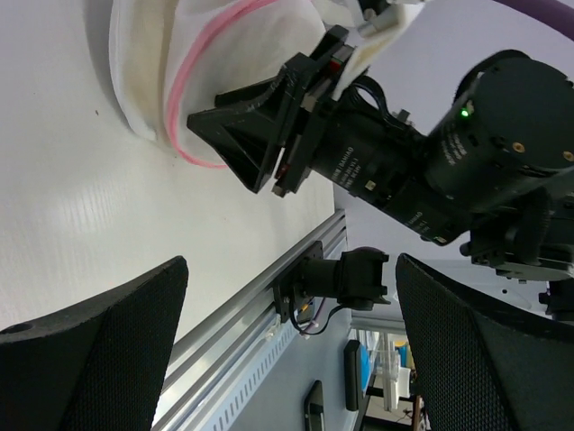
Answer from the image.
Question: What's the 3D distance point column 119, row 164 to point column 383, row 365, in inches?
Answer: About 51.1 in.

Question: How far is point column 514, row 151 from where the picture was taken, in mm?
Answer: About 140 mm.

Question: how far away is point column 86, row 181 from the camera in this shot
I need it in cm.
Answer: About 24.7 cm.

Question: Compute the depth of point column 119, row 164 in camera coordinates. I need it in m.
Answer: About 0.272 m.

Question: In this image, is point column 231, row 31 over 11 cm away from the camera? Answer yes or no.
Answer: Yes.

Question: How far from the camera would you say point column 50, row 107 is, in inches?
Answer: About 8.8 in.

